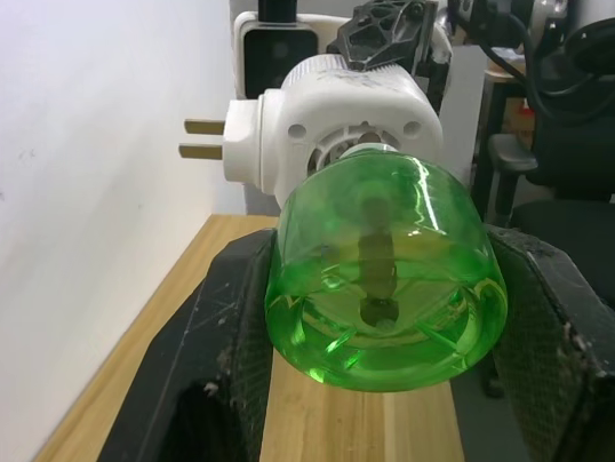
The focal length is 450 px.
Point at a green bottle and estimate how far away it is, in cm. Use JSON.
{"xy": [386, 297], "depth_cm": 7.7}
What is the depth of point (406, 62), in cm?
16.0
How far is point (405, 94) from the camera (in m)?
0.129
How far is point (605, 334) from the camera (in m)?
0.061
